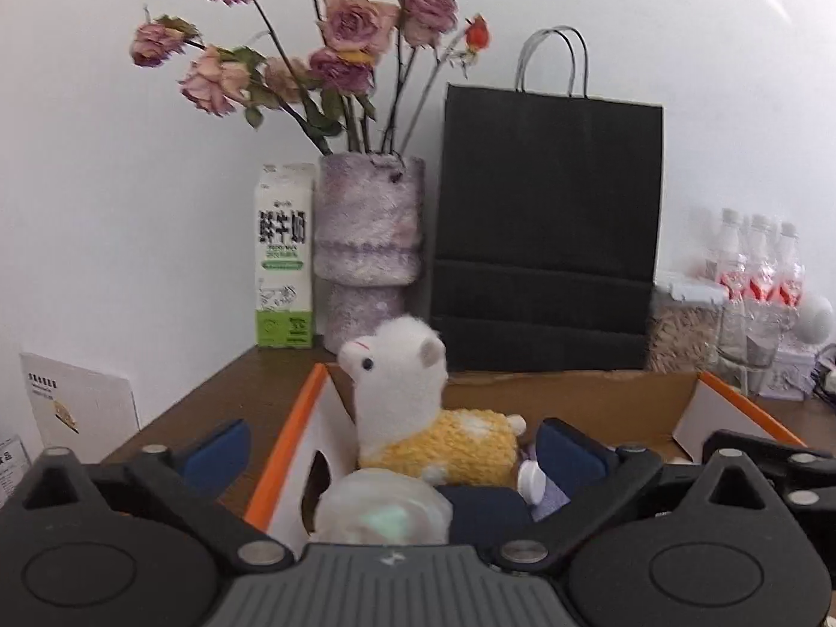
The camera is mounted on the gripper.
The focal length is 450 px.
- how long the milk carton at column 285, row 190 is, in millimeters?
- 230 millimeters.
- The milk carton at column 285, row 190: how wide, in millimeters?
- 71 millimeters.
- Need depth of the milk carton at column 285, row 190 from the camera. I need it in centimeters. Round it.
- 52 centimeters.
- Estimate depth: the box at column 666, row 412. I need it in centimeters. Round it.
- 33 centimeters.
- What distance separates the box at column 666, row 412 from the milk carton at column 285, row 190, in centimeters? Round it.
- 47 centimeters.
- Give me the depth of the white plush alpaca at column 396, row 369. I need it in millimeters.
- 252 millimeters.
